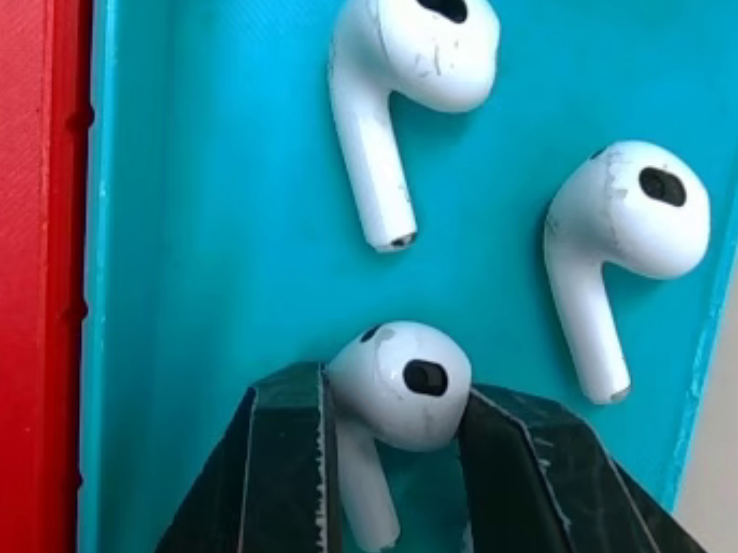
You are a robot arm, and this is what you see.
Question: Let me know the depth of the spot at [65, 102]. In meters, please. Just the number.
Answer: 0.077

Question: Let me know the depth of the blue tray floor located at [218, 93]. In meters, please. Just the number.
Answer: 0.094

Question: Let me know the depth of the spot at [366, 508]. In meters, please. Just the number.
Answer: 0.102

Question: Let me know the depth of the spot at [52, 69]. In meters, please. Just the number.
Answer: 0.078

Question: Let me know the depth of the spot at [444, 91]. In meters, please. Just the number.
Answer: 0.091

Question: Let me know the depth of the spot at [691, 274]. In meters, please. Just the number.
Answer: 0.107

